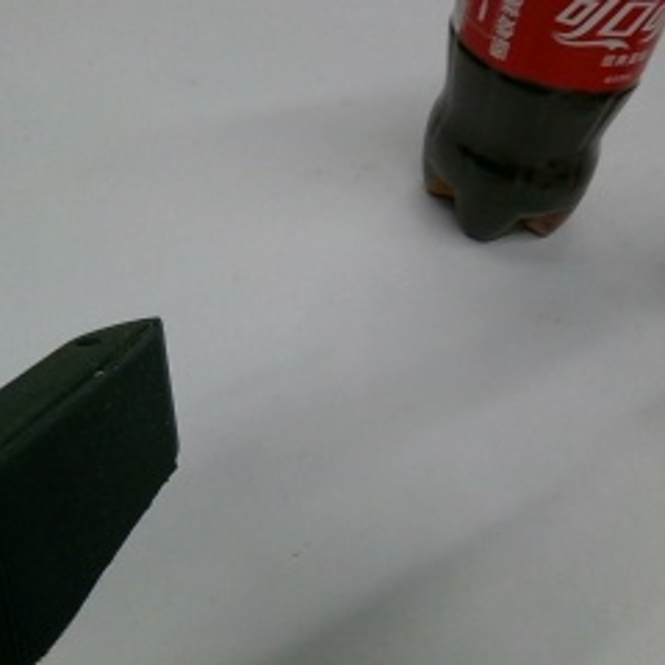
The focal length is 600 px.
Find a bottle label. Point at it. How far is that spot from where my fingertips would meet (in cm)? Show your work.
Where the fingertips would meet: at (477, 343), depth: about 11.2 cm
Bottle label: at (572, 45), depth: about 15.8 cm
Ahead = object depth - fingertip depth = 15.8 - 11.2 = 4.6 cm
Right of the fingertips: about 2.9 cm
Down from the fingertips: about -7.8 cm
Distance = sqrt(ahead^2 + right^2 + down^2) = sqrt(4.6^2 + 2.9^2 + (-7.8)^2) = 9.5 cm
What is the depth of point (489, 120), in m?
0.18
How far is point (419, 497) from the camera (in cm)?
16.0
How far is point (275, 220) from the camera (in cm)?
21.1
